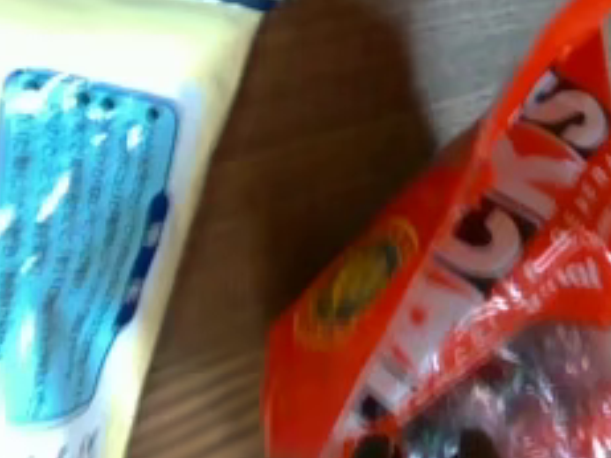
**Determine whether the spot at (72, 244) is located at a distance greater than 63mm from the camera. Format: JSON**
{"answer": true}

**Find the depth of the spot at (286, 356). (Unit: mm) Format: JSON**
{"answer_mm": 163}

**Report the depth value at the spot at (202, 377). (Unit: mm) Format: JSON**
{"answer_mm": 201}

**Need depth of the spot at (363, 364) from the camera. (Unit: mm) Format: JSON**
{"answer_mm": 144}

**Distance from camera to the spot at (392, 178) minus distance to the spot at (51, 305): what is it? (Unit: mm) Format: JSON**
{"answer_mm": 53}

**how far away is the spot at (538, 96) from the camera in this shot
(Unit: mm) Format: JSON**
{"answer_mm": 161}

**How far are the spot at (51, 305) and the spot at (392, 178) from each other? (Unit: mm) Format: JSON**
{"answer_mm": 87}

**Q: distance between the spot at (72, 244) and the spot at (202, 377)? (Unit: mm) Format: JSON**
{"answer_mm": 59}

